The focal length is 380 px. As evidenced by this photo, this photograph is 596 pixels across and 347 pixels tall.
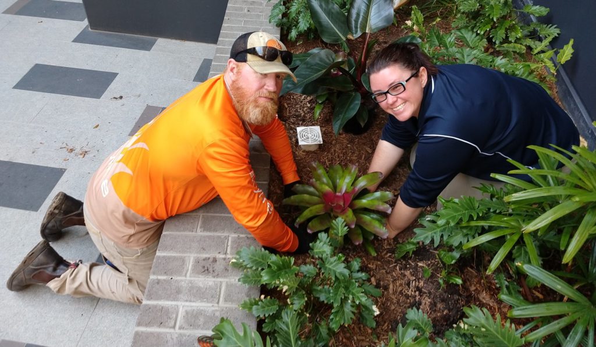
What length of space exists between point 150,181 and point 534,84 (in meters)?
2.10

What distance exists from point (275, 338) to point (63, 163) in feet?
8.40

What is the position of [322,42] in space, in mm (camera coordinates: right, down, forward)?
(220, -1166, 3393)

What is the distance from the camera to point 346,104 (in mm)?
2523

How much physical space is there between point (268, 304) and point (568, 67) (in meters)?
3.05

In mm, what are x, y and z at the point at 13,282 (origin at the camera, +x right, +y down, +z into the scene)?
(-1832, 699, 2461)

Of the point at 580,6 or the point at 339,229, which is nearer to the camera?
the point at 339,229

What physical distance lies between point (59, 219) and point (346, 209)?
2.01 meters

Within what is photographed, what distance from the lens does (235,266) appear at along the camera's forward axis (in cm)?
185

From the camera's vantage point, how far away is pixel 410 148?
266cm

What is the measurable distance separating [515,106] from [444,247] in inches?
31.7

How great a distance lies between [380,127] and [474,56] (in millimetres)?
800

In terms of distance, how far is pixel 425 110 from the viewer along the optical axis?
188 centimetres

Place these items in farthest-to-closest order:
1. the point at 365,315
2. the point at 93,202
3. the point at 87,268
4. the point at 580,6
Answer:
the point at 580,6, the point at 87,268, the point at 93,202, the point at 365,315

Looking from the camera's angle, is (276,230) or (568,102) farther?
(568,102)

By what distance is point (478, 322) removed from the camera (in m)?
1.45

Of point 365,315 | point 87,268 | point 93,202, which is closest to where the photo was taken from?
point 365,315

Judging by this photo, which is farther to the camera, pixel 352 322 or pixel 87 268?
pixel 87 268

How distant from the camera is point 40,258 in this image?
2.43 meters

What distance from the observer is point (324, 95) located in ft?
9.00

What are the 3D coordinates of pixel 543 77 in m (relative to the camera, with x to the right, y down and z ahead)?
(2.01, -0.79, 3.13)

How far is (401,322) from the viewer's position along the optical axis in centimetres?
194

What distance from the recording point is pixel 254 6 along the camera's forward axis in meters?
3.70
